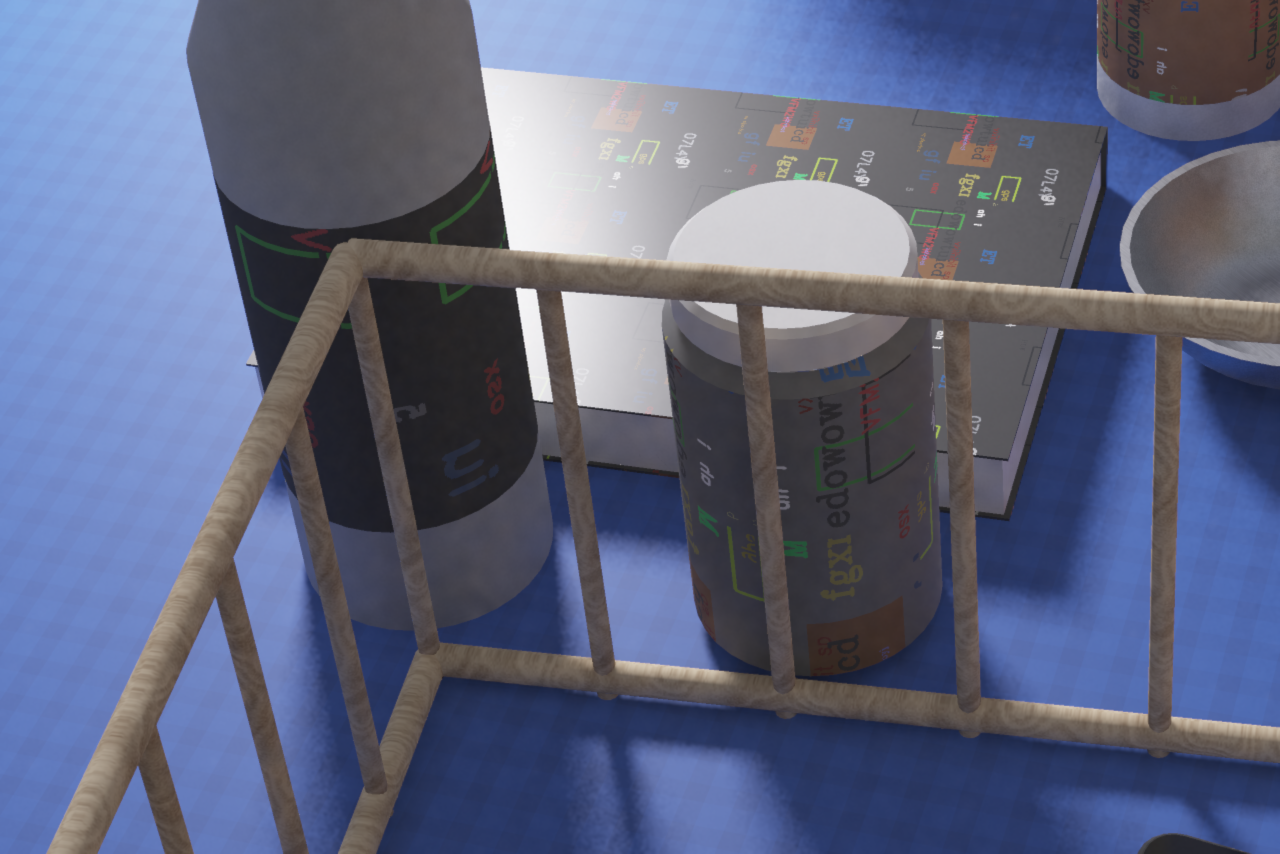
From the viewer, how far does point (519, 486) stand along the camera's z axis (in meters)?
0.890

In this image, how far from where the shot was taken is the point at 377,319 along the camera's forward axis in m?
0.824

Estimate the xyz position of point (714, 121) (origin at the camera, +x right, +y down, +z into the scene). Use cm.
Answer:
(2.5, -10.3, 103.4)

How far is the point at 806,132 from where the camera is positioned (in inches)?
40.32

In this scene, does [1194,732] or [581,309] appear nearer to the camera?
[1194,732]

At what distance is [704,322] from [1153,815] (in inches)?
7.11

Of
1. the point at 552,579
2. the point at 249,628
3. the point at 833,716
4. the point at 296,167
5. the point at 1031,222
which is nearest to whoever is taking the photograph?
the point at 249,628

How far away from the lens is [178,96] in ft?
3.672

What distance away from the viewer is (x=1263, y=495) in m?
0.911

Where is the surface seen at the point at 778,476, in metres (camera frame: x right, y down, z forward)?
(0.037, 0.013, 0.815)

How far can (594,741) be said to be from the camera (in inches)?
33.96

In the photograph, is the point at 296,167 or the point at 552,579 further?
the point at 552,579

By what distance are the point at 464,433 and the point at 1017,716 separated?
17.2cm

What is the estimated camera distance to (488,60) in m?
1.118

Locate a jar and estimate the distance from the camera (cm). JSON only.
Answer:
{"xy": [822, 432], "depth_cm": 80.4}

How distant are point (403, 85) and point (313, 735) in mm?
200

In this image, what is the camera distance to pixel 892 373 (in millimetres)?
803

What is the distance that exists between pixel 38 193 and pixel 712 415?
36.5 centimetres
